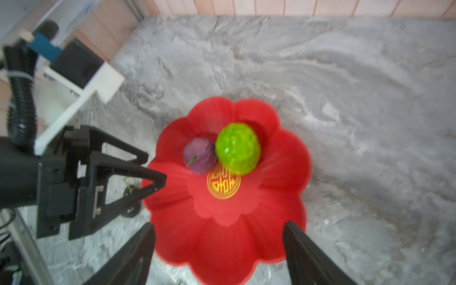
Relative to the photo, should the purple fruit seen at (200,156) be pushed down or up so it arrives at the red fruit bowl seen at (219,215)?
down
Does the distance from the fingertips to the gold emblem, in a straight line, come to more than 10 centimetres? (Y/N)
Y
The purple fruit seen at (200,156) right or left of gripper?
left
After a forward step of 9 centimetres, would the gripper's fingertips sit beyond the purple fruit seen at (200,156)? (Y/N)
N
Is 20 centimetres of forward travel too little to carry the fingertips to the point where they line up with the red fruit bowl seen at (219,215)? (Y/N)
N
